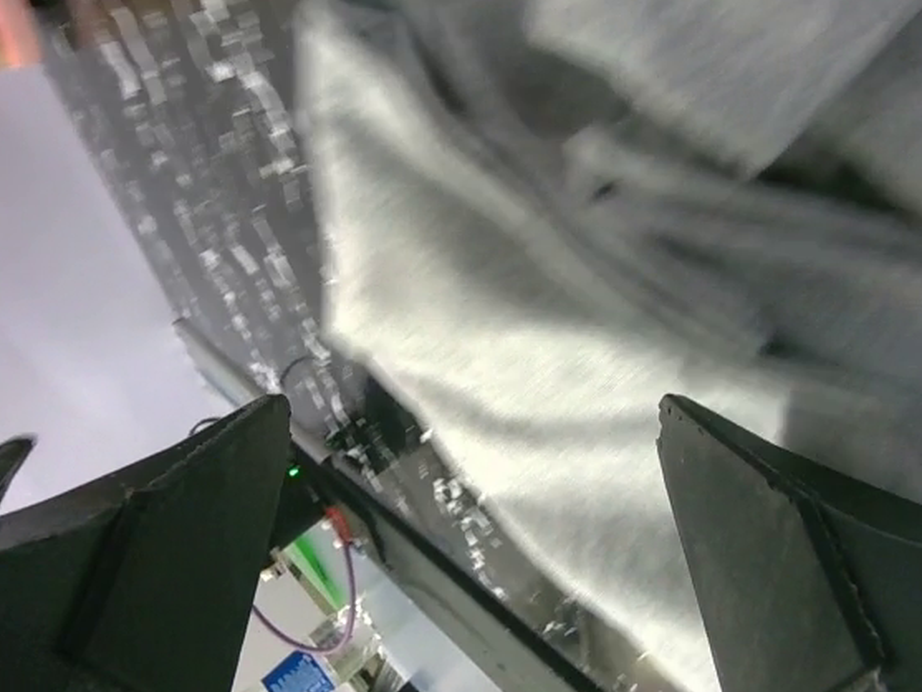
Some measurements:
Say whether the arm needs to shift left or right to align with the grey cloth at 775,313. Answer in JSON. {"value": "right"}
